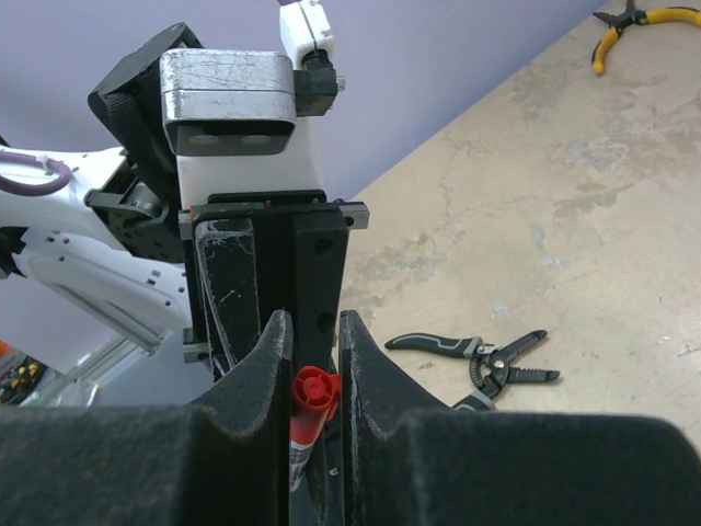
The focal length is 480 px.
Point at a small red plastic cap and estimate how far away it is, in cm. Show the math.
Pixel: (315, 384)
Opposite edges: (313, 411), (316, 367)
Span in pixels = sqrt((316 - 313)**2 + (411 - 367)**2) = 44 px
True span ~ 1.2 cm
Depth = focal length * true span / span in pixels = 480 * 1.2 / 44 = 13.1 cm
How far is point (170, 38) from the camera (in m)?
0.223
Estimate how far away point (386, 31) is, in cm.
63.7
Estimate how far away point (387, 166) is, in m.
0.740
